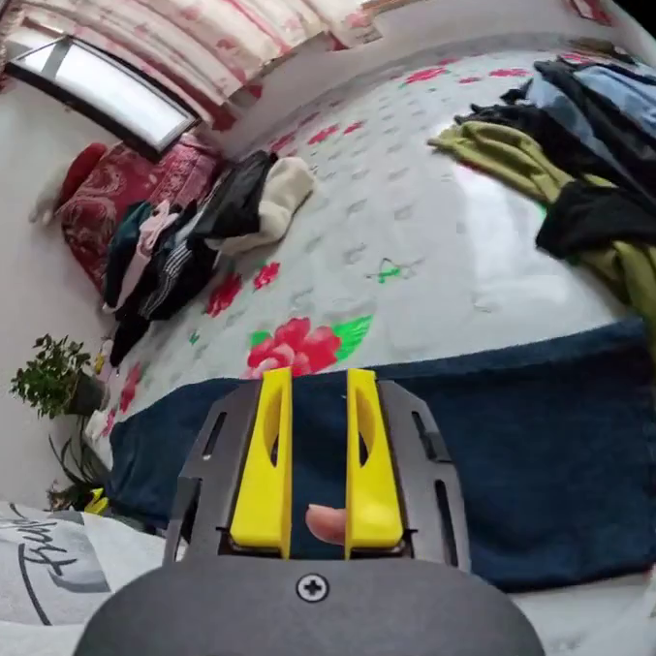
Taking depth into account, what's the distance between the surface at 288,317 and the surface at 341,260 in centimetres? Just the number.
12.3
What is the distance between the camera and the surface at 288,317 in centimetres? Just the number.
42.8
How far does the camera sit from the surface at 395,239 in centimetres? Just the number.
38.7
Looking at this photo, what's the depth of the surface at 511,348 in centimetres? Just the number.
21.6
If I'm looking through this camera, how far away is the surface at 451,250 in centimetres? Just the number.
32.5
What distance separates the surface at 341,260 from the camera in centimetres? Just the number.
42.8
